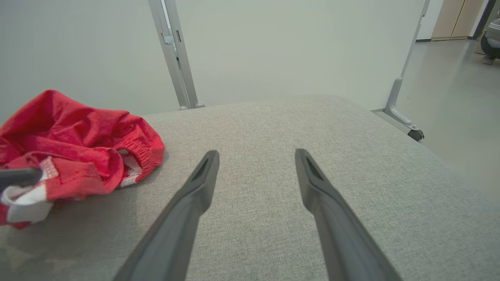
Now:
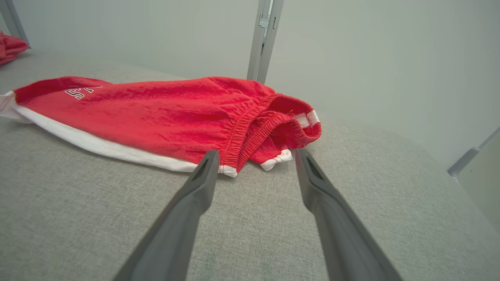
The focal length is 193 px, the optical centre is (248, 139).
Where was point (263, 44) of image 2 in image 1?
[177, 58]
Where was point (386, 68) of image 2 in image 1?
[294, 40]
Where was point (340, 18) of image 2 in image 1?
[236, 11]
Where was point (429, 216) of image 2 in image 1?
[348, 153]
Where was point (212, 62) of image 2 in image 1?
[136, 92]
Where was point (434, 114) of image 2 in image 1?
[351, 63]
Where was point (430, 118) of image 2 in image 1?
[350, 68]
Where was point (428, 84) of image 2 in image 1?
[335, 41]
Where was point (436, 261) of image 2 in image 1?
[358, 189]
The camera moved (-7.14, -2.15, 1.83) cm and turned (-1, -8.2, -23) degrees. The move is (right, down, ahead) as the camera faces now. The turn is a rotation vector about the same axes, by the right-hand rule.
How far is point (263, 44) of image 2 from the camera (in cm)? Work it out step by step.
Match in image 1: (177, 58)
Lens distortion: small
Corrected for the turn = (177, 58) rotated by (1, 8.2, 23) degrees = (242, 41)
Shift in x = 242 − 263 = -21 px
Pixels from centre = 242 − 248 = -6 px
Depth = (focal length × move right − pixels from centre × move ahead) / shift = (193 × (-7.14) − (-6) × 1.83) / (-21) = (-1378.02 − (-10.98)) / (-21) = -1367.04 / (-21) = 65.1 cm
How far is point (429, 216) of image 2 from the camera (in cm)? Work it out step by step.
Match in image 1: (348, 153)
Lens distortion: too large to triangulate
Estimated depth ≈ 24.0 cm
